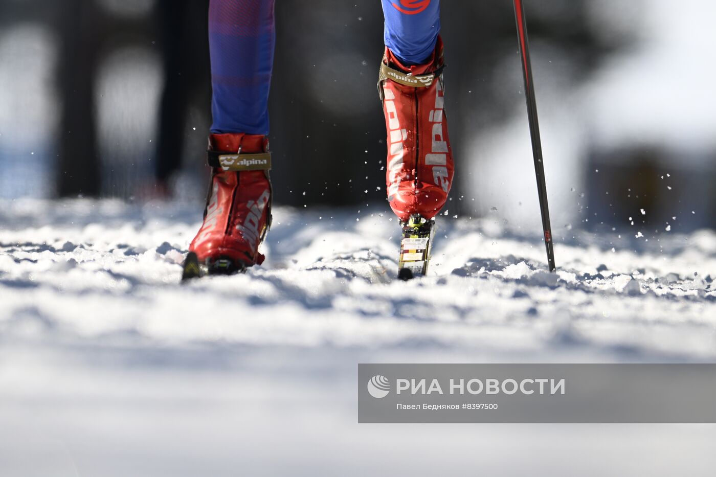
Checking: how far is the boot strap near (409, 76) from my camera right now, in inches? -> 53.5 in
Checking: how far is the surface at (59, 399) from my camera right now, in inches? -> 33.6 in
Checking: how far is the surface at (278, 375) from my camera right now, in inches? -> 35.1 in
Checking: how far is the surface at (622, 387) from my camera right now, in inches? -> 35.2 in
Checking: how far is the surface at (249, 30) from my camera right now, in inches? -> 52.6 in
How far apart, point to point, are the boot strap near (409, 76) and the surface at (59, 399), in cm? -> 71.6 cm
